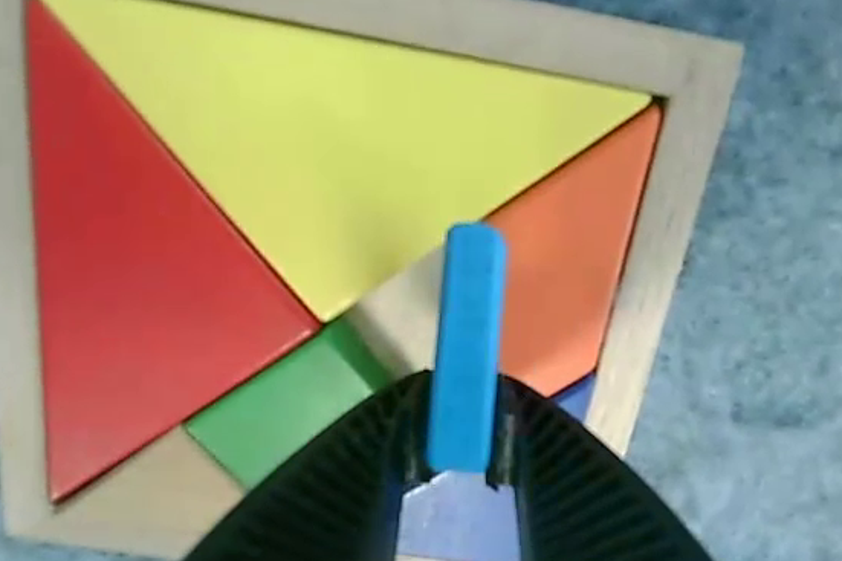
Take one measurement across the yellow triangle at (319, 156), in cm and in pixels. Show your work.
Physical span ≈ 4.4 cm
Edges: (293, 292), (343, 34)
Span in pixels = √((343 - 293)² + (292 - 34)²) = 263 px
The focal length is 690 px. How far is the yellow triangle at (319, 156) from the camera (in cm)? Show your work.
Depth = focal length × physical span / span in pixels = 690 × 4.4 / 263 = 11.5 cm
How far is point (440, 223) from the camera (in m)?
0.118
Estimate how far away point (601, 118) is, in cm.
11.3
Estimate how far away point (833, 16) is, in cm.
11.6
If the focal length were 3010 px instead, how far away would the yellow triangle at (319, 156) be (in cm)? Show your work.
Depth = focal length × physical span / span in pixels = 3010 × 4.4 / 263 = 50.4 cm
